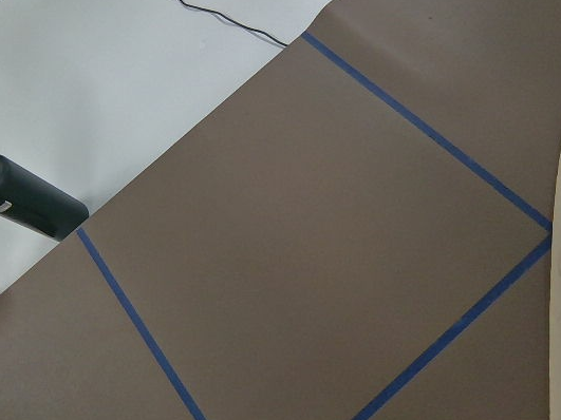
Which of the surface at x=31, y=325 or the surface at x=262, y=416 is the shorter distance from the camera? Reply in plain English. From the camera's viewpoint, the closer of the surface at x=31, y=325 and the surface at x=262, y=416 is the surface at x=262, y=416.
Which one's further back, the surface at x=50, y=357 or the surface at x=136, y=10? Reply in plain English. In terms of distance to the camera, between the surface at x=50, y=357 and the surface at x=136, y=10 the larger belongs to the surface at x=136, y=10.
